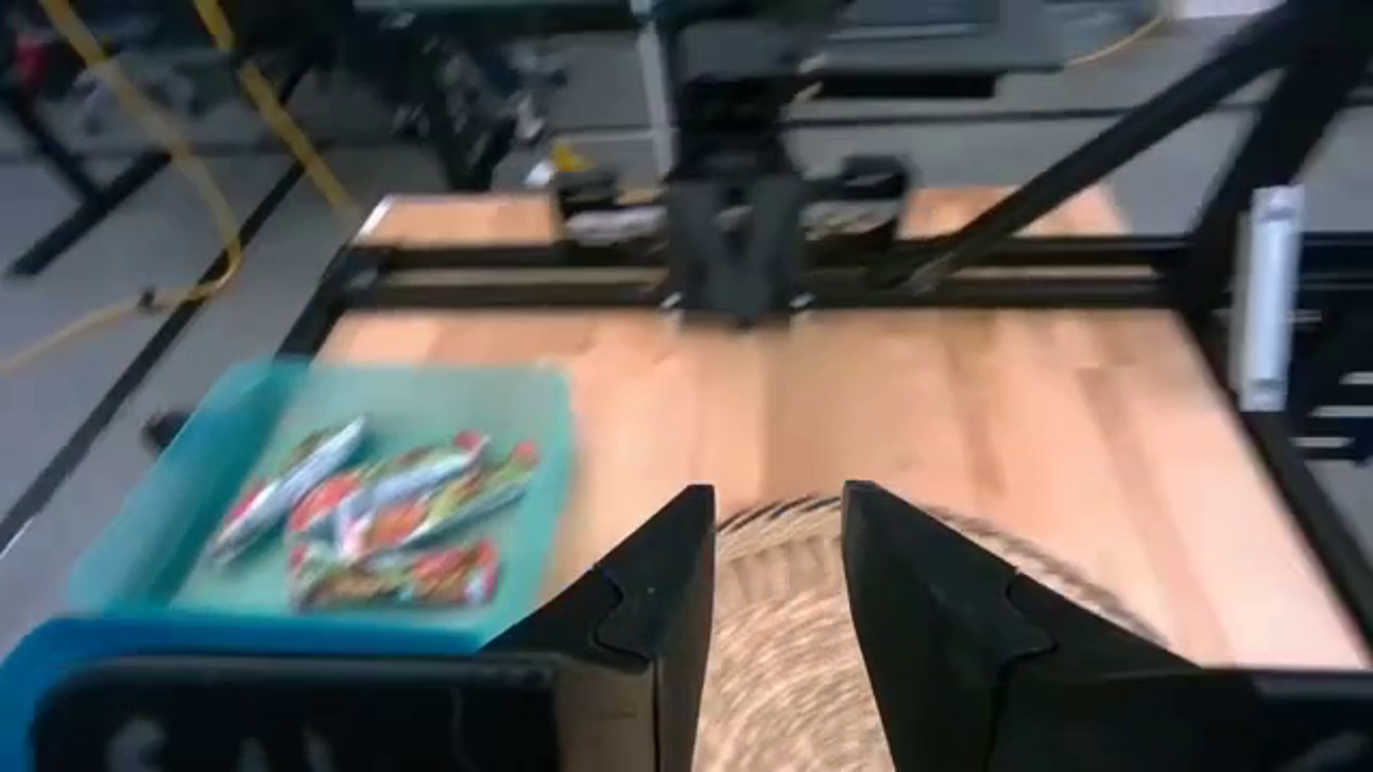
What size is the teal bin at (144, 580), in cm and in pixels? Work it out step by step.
Real size ≈ 26.2 cm
Edge pixels: (125, 502), (558, 515)
Apparent size = √((558 - 125)² + (515 - 502)²) = 433 px
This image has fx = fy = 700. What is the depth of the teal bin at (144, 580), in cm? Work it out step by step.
Distance from the camera = focal length · real size / apparent size = 700 · 26.2 / 433 = 42.4 cm
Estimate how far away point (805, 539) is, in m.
0.438
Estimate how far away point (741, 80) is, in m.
0.318
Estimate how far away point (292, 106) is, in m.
2.913
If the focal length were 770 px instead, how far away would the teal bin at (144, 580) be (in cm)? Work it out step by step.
Distance from the camera = focal length · real size / apparent size = 770 · 26.2 / 433 = 46.6 cm
